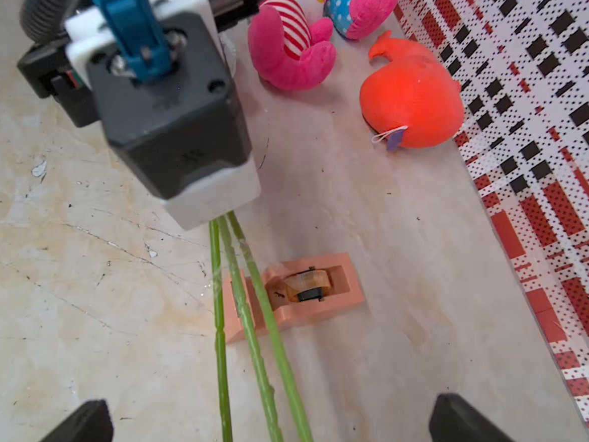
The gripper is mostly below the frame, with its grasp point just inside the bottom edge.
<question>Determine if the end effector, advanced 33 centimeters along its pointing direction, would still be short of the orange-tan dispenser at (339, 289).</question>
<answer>no</answer>
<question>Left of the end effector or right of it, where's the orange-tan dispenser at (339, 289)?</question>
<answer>right</answer>
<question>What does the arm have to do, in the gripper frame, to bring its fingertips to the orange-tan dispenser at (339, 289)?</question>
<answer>right 6.2 centimeters / down 8.4 centimeters / forward 18.6 centimeters</answer>
